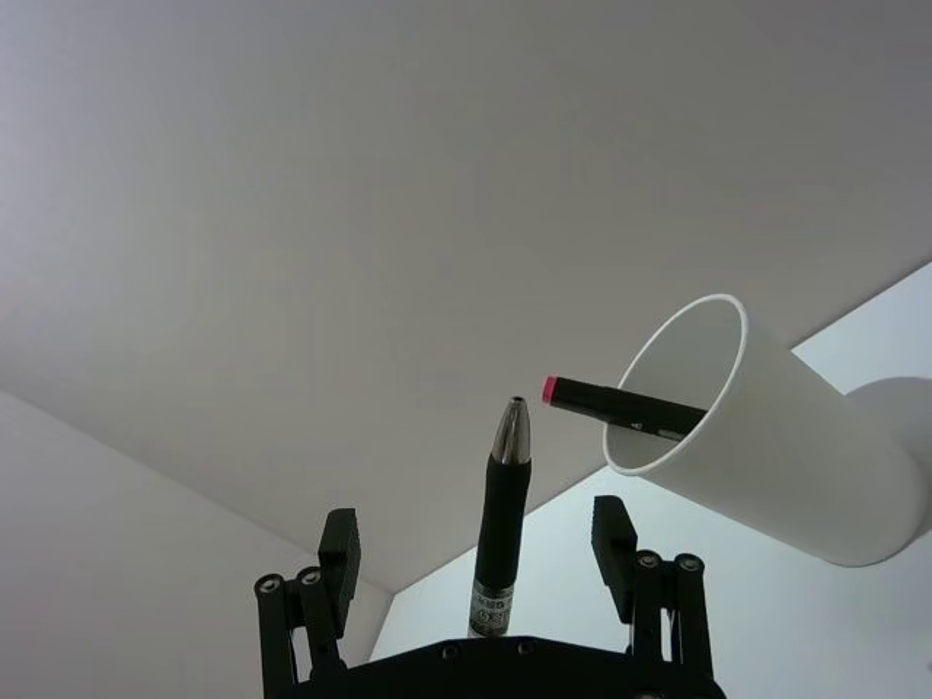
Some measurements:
Not the length, the width: how wide is the plain white paper cup near (781, 457)? Roughly is fine.
7 cm
How far from the camera would you say the black pen near (510, 459) is? Roughly is fine.
15 cm
Estimate the distance that separates the black pen near (510, 459) and the plain white paper cup near (781, 457). Roughly is fine.
13 cm
Give me the depth of the plain white paper cup near (781, 457). Roughly is fine.
21 cm
